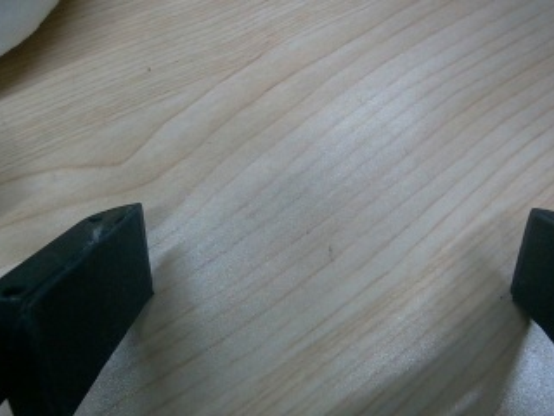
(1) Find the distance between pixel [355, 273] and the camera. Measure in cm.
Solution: 9.7 cm.
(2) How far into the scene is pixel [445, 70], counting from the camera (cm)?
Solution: 12.5 cm.
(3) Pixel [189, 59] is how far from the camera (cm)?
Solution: 13.1 cm.
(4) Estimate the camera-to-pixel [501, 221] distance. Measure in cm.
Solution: 10.1 cm.
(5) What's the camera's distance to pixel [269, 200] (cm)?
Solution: 10.7 cm.
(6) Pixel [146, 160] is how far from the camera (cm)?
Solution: 11.4 cm.
